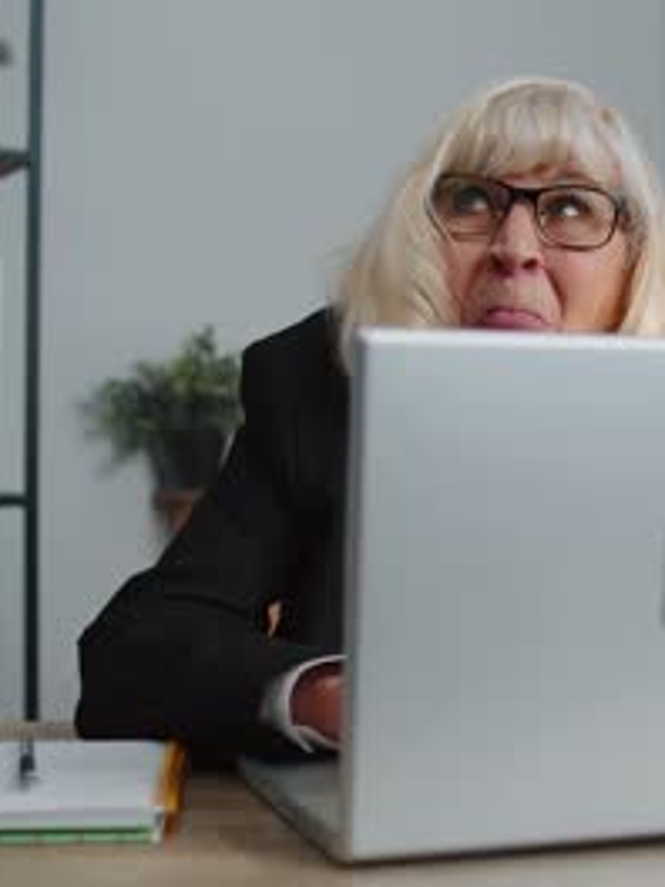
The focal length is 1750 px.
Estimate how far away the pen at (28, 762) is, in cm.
95.9
